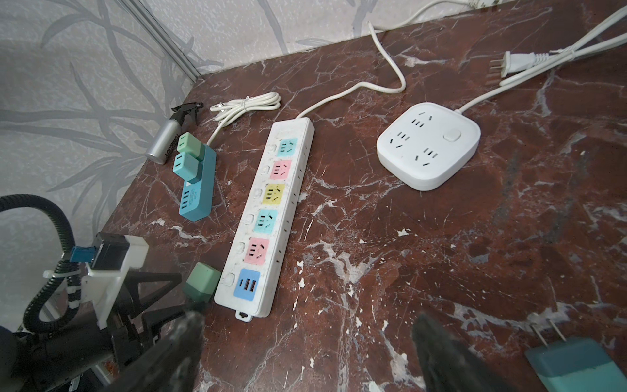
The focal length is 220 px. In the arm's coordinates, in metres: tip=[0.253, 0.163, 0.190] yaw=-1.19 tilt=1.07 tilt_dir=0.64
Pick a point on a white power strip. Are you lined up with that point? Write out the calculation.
White power strip: at (247, 286)
Where the gripper would land if lowered vertically: (374, 333)
Offset right in the picture ≈ -0.153 m
Offset up in the picture ≈ 0.053 m
Picture right, in the arm's axes = (cos(yaw), sin(yaw)) = (cos(-1.19), sin(-1.19)) = (0.372, -0.928)
Picture up, in the arm's axes = (-sin(yaw), cos(yaw)) = (0.928, 0.372)
Move = offset right × picture right + offset up × picture up = -0.153 × (0.372, -0.928) + 0.053 × (0.928, 0.372) = (-0.008, 0.162) m
Target = tip + move = (0.253, 0.163) + (-0.008, 0.162) = (0.245, 0.325) m
Distance to move = √((-0.008)² + 0.162²) = 0.162 m
Lined up (within 0.02 m)? 0.162 ≥ 0.02, so no
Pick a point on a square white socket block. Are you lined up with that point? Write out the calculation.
Square white socket block: at (429, 142)
Where the gripper would land if lowered vertically: (374, 333)
Offset right in the picture ≈ 0.105 m
Offset up in the picture ≈ 0.190 m
Picture right, in the arm's axes = (cos(yaw), sin(yaw)) = (cos(-1.19), sin(-1.19)) = (0.372, -0.928)
Picture up, in the arm's axes = (-sin(yaw), cos(yaw)) = (0.928, 0.372)
Move = offset right × picture right + offset up × picture up = 0.105 × (0.372, -0.928) + 0.190 × (0.928, 0.372) = (0.215, -0.027) m
Target = tip + move = (0.253, 0.163) + (0.215, -0.027) = (0.468, 0.136) m
Distance to move = √(0.215² + (-0.027)²) = 0.217 m
Lined up (within 0.02 m)? 0.217 ≥ 0.02, so no
